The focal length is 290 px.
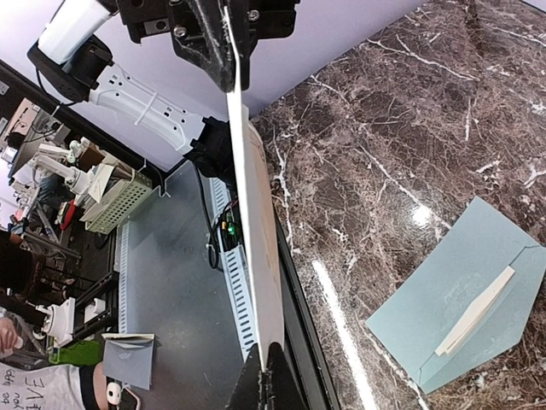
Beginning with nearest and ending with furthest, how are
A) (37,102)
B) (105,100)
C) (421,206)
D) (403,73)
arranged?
(421,206)
(105,100)
(403,73)
(37,102)

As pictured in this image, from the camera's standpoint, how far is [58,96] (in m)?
0.53

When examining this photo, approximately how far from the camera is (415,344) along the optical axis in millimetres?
283

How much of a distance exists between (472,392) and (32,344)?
3.19 m

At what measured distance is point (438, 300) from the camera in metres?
0.29

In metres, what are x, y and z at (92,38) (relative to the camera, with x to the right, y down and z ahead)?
(-0.263, -0.256, 0.343)

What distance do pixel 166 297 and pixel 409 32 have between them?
767 mm

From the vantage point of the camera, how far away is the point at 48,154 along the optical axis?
38.60 inches

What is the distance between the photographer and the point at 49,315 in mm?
718

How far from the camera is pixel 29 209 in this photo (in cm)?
263.5

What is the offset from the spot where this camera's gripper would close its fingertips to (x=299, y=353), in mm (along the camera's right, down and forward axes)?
(47, 150, 272)

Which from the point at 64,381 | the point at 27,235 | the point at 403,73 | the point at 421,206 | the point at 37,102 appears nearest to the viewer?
the point at 421,206

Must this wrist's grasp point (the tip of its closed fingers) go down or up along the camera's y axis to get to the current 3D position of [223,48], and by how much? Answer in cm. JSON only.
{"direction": "up", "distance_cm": 10.4}

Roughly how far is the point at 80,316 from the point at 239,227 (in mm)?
676

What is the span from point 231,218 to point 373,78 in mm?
389

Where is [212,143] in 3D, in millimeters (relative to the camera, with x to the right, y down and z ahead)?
(-86, -102, 472)

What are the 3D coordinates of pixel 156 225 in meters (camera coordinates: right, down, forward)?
(-0.277, 0.049, 0.713)

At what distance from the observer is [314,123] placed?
544 mm

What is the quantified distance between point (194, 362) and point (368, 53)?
0.70 meters

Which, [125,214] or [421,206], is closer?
[421,206]

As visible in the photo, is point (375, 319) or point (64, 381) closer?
point (375, 319)

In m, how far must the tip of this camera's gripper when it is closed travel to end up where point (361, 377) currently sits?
0.29

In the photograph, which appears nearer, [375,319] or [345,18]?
[375,319]

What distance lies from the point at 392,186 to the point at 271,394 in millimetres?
386

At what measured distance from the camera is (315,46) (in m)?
0.60

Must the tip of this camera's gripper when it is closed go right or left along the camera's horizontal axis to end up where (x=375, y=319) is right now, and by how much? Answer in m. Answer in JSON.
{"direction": "right", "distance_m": 0.137}

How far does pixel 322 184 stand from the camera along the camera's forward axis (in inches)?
18.52
